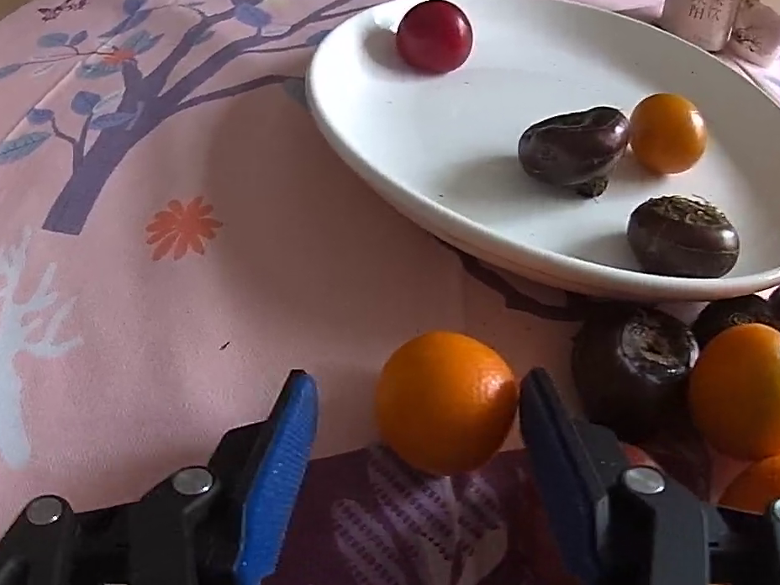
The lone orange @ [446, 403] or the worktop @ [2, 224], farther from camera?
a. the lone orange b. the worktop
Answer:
b
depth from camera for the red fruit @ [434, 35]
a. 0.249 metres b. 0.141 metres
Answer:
a
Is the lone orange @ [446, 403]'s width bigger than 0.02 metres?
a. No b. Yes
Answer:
b
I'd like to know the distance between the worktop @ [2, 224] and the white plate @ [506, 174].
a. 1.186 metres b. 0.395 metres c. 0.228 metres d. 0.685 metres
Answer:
c
